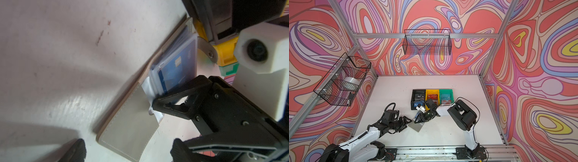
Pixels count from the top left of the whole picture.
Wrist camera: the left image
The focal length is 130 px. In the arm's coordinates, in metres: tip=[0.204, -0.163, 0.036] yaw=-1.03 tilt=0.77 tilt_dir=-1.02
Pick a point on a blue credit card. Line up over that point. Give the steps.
Blue credit card: at (176, 69)
Going straight down, the gripper lands at: (107, 127)
Offset right in the image ~ 0.095 m
Offset up in the image ~ 0.026 m
Image right, in the arm's axes = (cos(yaw), sin(yaw)) = (cos(-1.03), sin(-1.03)) = (0.515, -0.857)
Image up, in the arm's axes = (-sin(yaw), cos(yaw)) = (0.857, 0.515)
Move = offset right * image right + offset up * image up = 0.095 * (0.515, -0.857) + 0.026 * (0.857, 0.515) = (0.071, -0.068) m
New position = tip + move = (0.204, -0.163) + (0.071, -0.068) = (0.275, -0.231) m
Length of the move = sqrt(0.071**2 + (-0.068)**2) = 0.098 m
Lined up already (within 0.02 m)? 0.098 >= 0.02, so no
